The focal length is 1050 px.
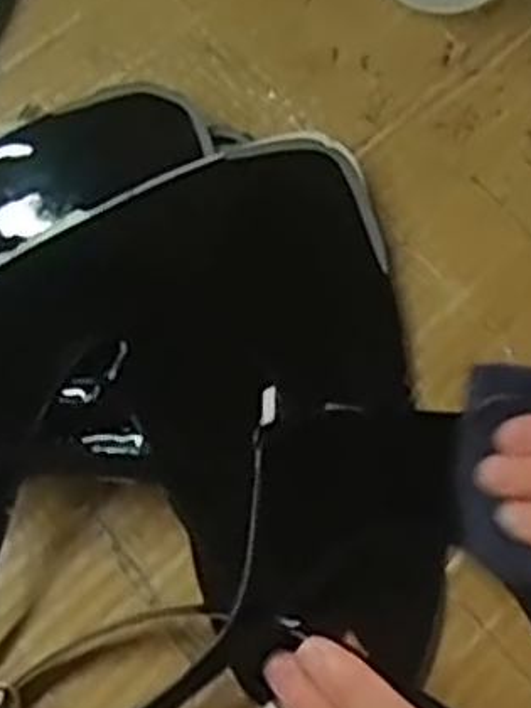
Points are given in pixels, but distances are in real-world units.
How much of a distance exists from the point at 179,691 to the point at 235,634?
0.086 feet

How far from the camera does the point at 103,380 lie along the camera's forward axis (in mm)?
398

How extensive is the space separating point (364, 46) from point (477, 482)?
20.4cm

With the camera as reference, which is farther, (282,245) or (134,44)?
(134,44)

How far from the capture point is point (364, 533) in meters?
0.39

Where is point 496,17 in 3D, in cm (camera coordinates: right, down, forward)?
(10.6, -15.4, 46.4)

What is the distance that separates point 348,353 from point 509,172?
111mm

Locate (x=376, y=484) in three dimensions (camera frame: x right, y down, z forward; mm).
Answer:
(41, 47, 393)

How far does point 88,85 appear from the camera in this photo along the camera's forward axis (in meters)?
0.47

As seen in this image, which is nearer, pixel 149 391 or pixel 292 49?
pixel 149 391

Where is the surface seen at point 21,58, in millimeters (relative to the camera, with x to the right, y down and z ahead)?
(-111, -135, 478)

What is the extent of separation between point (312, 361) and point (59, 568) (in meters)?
0.12

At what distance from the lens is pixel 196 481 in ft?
1.27

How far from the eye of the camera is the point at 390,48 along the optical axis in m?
0.46

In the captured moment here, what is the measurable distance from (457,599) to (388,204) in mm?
159

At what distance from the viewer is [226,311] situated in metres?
0.41

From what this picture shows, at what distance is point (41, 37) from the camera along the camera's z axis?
0.48 meters

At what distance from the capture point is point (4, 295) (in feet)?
1.33

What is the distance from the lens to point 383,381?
40.9 cm

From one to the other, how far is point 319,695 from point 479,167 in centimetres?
21.8
